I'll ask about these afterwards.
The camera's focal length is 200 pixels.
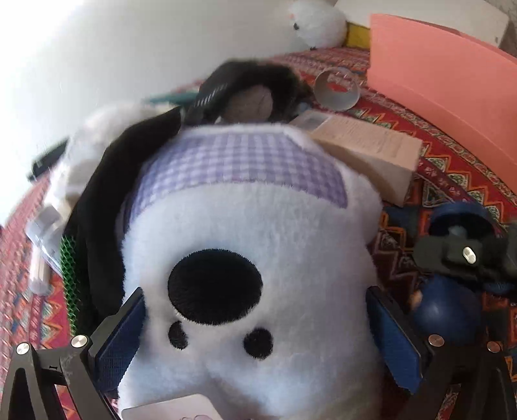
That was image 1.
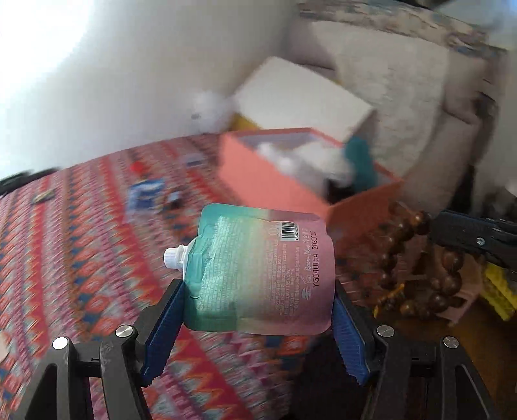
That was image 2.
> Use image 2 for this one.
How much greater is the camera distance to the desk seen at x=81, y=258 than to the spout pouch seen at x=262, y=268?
0.158 meters
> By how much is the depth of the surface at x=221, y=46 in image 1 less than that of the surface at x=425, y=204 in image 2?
0.154 meters
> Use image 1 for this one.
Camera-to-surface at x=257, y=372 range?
0.061 meters
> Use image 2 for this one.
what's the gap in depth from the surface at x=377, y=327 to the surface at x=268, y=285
0.029 meters
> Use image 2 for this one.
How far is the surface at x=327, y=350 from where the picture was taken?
0.228 meters
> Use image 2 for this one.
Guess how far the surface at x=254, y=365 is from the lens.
0.207 meters
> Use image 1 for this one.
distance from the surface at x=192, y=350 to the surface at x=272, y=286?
0.045 meters
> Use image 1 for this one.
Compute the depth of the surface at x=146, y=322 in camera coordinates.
0.076 meters
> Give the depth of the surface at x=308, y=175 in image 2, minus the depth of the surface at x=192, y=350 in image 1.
0.316 meters
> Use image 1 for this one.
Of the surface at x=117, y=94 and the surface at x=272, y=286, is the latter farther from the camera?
nope
